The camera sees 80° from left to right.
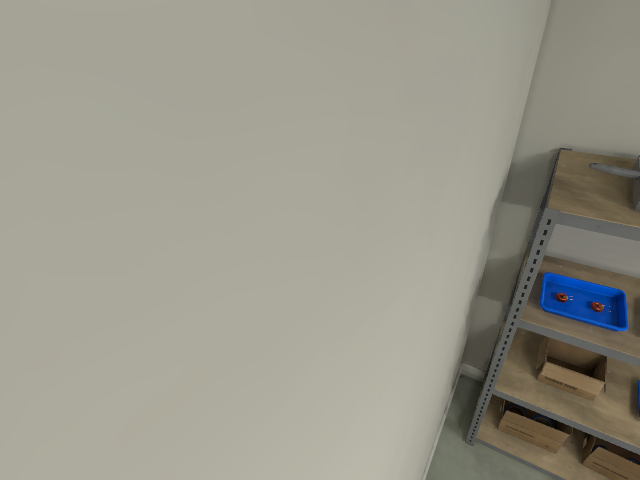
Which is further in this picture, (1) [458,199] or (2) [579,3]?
(2) [579,3]

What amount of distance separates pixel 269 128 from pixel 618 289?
65.30 inches

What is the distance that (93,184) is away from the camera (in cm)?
9.2

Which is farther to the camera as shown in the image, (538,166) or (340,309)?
(538,166)

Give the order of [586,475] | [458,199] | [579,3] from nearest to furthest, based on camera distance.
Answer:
[458,199], [579,3], [586,475]

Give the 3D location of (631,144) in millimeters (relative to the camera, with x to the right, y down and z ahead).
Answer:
(997, -306, 1226)

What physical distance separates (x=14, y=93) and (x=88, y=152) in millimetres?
18

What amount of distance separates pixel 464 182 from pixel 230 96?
1.752 feet

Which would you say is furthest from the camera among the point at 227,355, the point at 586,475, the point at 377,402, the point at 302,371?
the point at 586,475

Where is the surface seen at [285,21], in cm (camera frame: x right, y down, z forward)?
(-1.2, -7.8, 13.7)

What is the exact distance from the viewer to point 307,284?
8.18 inches

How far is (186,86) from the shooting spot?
10.8 centimetres

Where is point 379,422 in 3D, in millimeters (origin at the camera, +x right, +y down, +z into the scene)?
(78, 238, 500)

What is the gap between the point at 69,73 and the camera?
81 mm

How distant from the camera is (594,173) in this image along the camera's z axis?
1193mm

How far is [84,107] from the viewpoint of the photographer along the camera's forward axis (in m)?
0.086

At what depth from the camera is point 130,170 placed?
0.100 metres

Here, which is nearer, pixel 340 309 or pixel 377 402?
pixel 340 309

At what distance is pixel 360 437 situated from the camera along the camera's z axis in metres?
0.424

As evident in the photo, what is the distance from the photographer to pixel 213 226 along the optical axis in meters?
0.132

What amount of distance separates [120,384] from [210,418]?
0.057 m

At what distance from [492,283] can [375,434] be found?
60.08 inches

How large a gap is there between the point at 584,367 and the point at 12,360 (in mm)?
2072
